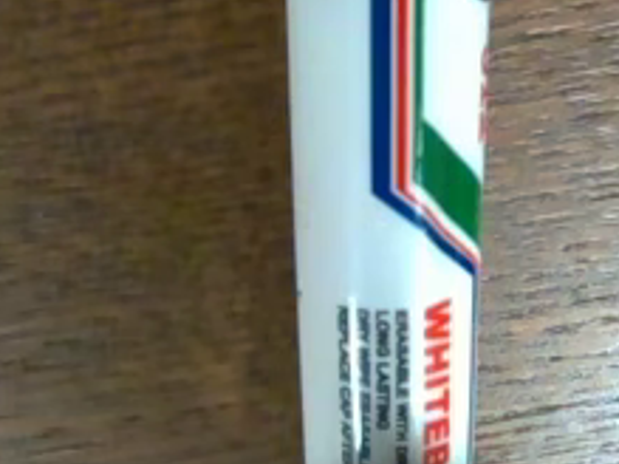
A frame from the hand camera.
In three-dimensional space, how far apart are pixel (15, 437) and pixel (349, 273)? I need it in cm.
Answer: Around 4.4 centimetres, point to point.
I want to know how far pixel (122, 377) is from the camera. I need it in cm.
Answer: I'd estimate 9.1 centimetres.
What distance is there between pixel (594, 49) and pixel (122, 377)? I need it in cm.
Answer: Somewhere around 5.4 centimetres.
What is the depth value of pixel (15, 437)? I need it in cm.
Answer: 9.4 centimetres from the camera.
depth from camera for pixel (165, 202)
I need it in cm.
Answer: I'd say 8.4 centimetres.
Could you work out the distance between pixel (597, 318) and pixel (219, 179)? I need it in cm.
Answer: It comes to 3.9 centimetres.
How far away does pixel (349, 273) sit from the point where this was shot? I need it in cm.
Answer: Somewhere near 6.9 centimetres.
